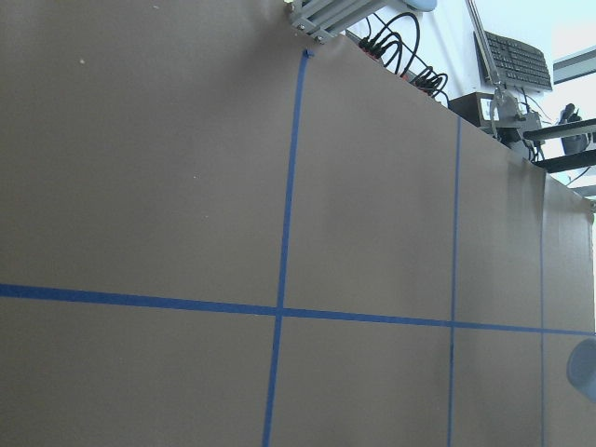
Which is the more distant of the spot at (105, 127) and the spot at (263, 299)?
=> the spot at (263, 299)
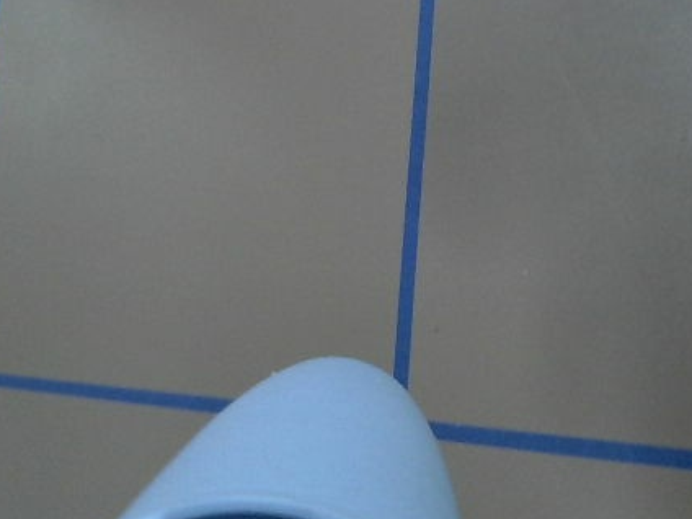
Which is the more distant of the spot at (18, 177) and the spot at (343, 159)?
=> the spot at (18, 177)
